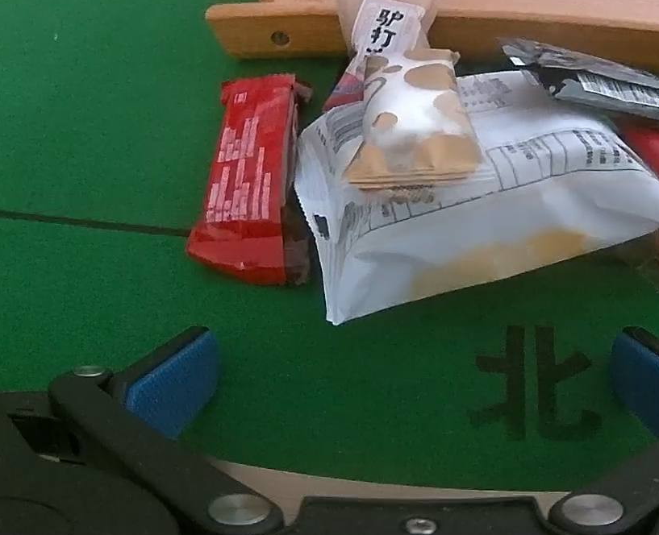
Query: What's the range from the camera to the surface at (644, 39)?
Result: Approximately 20.8 cm.
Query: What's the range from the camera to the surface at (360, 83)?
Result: Approximately 20.7 cm.
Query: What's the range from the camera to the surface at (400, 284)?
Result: Approximately 14.9 cm.
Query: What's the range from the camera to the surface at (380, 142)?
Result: Approximately 13.8 cm.
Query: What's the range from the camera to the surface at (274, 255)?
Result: Approximately 17.7 cm.
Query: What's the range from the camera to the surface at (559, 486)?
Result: Approximately 13.3 cm.
